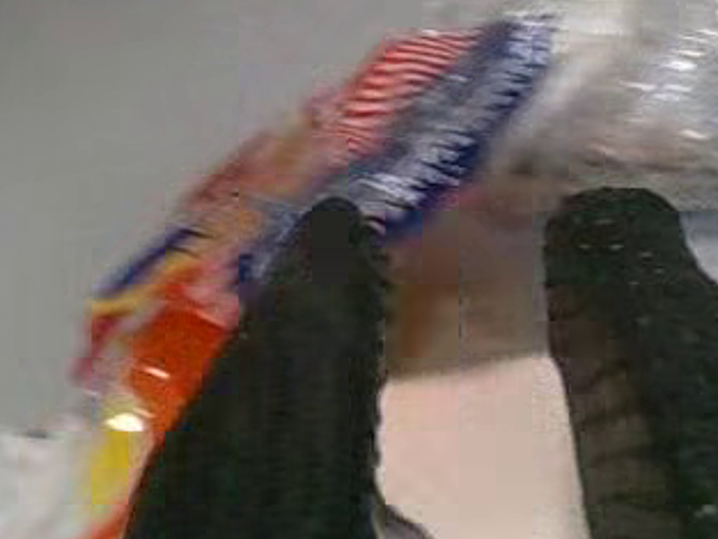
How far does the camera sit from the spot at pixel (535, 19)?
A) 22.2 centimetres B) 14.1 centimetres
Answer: A)
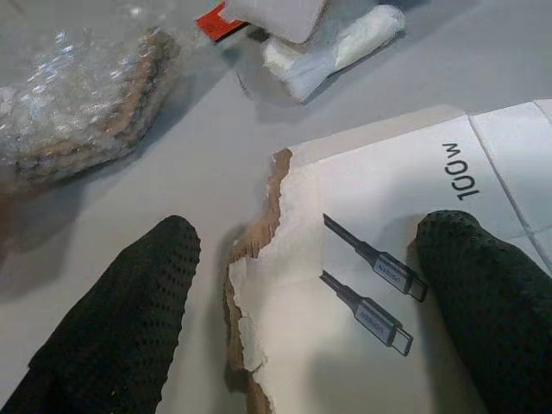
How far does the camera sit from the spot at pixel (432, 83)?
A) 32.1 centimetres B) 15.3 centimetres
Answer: B)
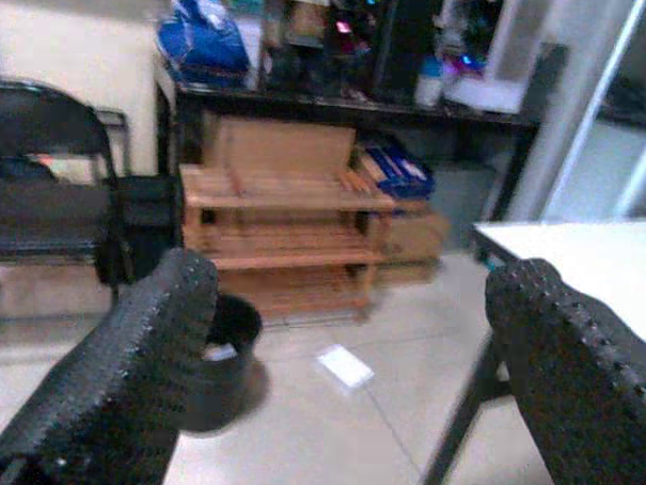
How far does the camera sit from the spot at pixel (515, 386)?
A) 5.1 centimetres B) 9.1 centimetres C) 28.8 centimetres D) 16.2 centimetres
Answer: B)
